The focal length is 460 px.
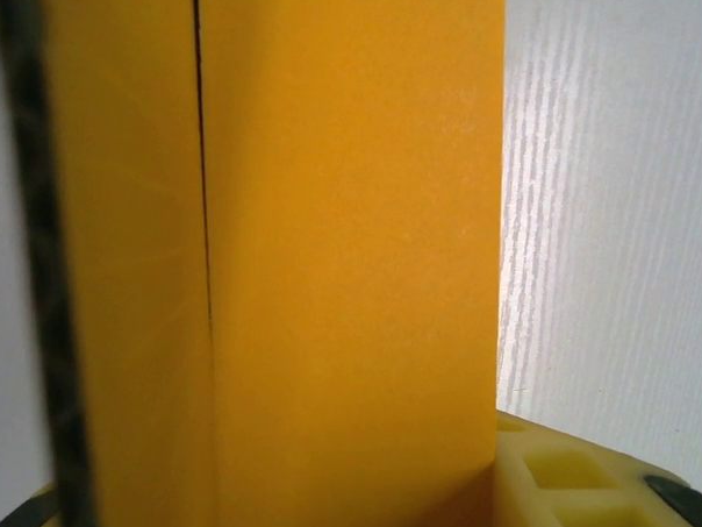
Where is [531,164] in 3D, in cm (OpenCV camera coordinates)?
(6.7, -3.7, 17.1)

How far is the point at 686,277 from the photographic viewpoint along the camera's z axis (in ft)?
0.61

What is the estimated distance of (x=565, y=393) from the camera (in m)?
0.18

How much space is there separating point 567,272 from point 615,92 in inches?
2.77

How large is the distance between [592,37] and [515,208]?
69 millimetres

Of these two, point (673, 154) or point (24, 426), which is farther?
point (673, 154)

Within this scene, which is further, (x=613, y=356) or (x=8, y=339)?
(x=613, y=356)

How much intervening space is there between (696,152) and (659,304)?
61mm

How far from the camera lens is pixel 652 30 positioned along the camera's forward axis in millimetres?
173

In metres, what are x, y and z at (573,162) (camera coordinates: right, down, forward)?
(0.084, -0.038, 0.173)

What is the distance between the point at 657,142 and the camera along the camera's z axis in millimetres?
178

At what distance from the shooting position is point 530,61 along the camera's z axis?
0.17m

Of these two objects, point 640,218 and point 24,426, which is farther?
point 640,218

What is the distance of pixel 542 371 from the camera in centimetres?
17.9

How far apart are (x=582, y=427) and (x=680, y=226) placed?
0.09m

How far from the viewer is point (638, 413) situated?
18.7 centimetres

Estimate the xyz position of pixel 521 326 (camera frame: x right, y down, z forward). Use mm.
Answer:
(65, 24, 176)

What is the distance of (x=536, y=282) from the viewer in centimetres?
17.5

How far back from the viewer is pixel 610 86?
0.17 metres

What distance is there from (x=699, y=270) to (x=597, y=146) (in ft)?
0.22
